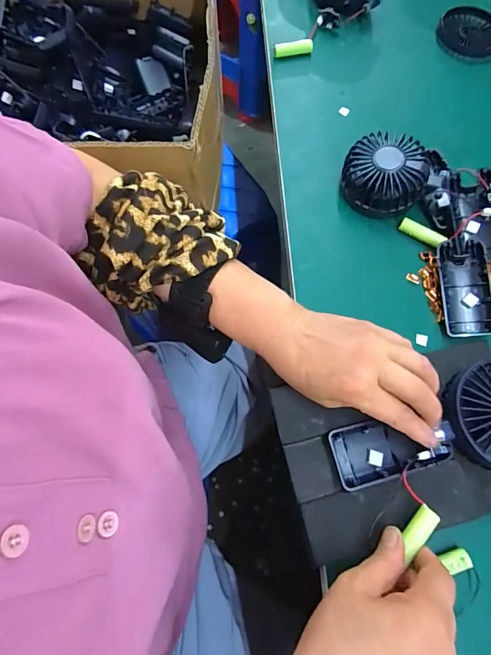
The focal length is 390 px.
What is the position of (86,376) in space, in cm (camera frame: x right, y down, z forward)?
(-8.3, 2.4, 21.1)

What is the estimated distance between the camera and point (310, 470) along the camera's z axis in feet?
1.05

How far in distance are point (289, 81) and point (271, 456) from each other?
0.86m

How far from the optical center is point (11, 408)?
0.596 feet

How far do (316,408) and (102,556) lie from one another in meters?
0.18

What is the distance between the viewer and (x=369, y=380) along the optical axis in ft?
0.88

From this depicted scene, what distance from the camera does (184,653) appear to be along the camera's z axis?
1.397 ft

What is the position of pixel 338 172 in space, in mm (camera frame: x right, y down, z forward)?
(107, -176, 426)

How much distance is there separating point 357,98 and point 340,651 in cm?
52.6

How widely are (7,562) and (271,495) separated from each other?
0.90 meters

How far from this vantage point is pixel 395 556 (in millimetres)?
264

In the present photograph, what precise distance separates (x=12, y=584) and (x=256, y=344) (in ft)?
0.65

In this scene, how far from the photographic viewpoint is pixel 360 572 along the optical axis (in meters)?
0.25

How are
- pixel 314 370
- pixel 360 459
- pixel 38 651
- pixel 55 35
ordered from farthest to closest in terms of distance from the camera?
pixel 55 35, pixel 360 459, pixel 314 370, pixel 38 651

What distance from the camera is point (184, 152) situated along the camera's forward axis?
14.13 inches

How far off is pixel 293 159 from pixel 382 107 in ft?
0.46

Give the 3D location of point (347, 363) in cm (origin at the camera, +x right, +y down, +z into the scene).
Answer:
(7.2, 2.4, 27.2)

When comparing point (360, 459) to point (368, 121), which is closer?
point (360, 459)

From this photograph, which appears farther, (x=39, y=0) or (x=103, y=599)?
(x=39, y=0)

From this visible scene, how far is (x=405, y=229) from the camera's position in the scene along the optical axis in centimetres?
39.9

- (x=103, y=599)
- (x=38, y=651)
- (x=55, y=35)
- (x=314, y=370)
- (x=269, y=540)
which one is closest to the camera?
(x=38, y=651)

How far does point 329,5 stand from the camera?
0.48 metres
